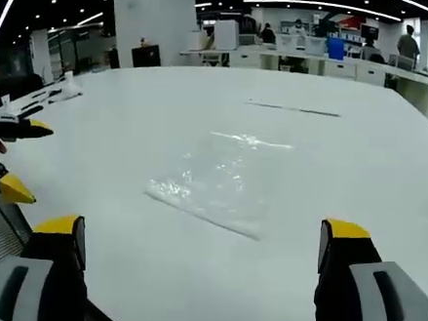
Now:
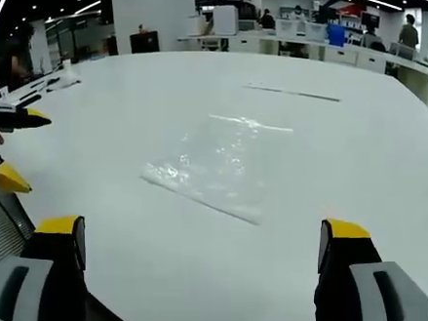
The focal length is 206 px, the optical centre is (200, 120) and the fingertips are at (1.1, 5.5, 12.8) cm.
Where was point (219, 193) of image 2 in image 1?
[221, 209]
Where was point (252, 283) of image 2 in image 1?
[251, 295]
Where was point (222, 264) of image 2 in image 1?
[223, 278]
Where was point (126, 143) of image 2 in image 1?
[128, 159]
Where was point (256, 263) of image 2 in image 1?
[256, 277]
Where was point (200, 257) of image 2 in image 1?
[201, 270]
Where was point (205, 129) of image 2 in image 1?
[206, 146]
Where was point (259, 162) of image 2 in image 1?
[260, 179]
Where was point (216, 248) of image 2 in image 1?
[217, 262]
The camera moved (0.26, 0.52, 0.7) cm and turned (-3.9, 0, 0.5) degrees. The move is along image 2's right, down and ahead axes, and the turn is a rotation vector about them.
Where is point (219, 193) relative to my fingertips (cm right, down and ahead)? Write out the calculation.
Match in image 1: (221, 209)
Lens distortion: small
With the camera's turn undone = (221, 209) rotated by (3.9, 0, -0.5) degrees = (221, 193)
Parallax in x = 221 - 219 = 2 px, too small to triangulate
Estimated depth: about 23.8 cm
Right of the camera: about 2.3 cm
Down from the camera: about 8.9 cm
From the fingertips = (right, down, depth) - fingertips = (2.3, 8.9, 23.8) - (1.1, 5.5, 12.8) = (1.2, 3.4, 11.0) cm
Between the fingers? no
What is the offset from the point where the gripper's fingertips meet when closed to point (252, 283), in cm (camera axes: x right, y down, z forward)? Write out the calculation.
Match in image 1: (251, 295)
Lens distortion: too large to triangulate
Estimated depth: about 13.3 cm
Right of the camera: about 4.4 cm
Down from the camera: about 14.1 cm
From the fingertips = (right, down, depth) - fingertips = (4.4, 14.1, 13.3) - (1.1, 5.5, 12.8) = (3.3, 8.6, 0.5) cm
Between the fingers? no
